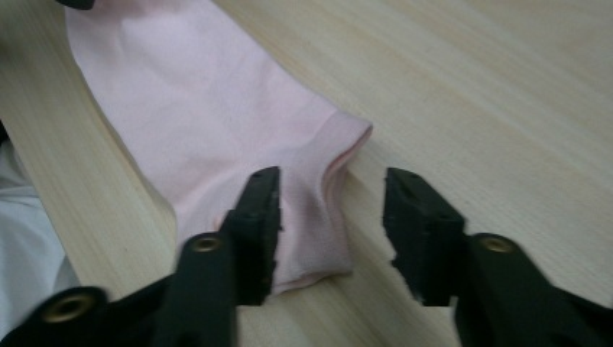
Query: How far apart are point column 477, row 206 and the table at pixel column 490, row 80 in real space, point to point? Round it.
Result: Somewhere around 0.06 m.
